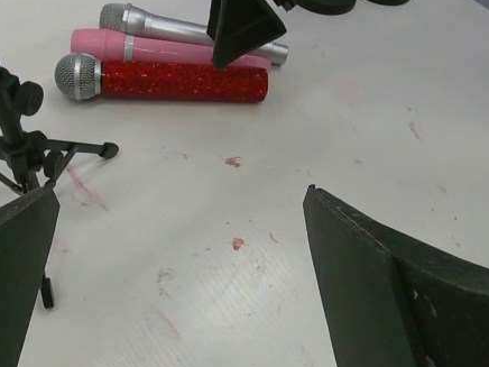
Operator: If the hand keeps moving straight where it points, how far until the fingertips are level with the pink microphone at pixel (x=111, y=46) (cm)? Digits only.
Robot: 32.1
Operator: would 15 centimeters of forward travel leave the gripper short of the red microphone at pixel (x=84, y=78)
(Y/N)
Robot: Y
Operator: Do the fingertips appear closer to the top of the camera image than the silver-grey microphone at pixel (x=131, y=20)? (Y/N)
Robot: N
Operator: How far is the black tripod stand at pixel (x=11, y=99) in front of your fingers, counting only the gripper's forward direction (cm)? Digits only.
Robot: 11.8
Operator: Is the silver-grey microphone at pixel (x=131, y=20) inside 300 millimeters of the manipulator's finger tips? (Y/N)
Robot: N
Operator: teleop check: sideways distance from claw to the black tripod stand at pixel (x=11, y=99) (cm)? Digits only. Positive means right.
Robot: -11.1
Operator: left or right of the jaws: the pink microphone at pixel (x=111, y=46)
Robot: left
